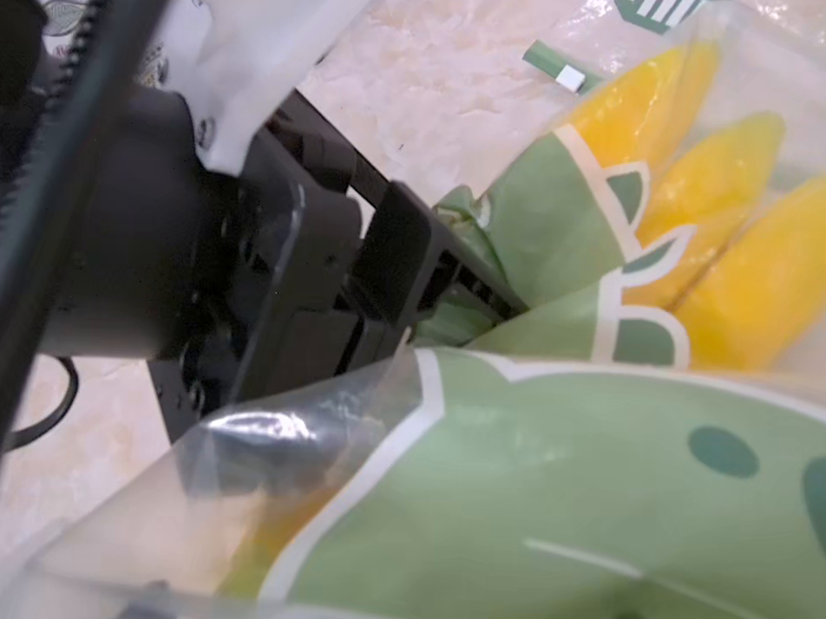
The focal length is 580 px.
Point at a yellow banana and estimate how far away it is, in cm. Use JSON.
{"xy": [767, 287], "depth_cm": 15.4}
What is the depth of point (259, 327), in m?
0.103
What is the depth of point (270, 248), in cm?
10.1
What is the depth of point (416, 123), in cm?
36.3
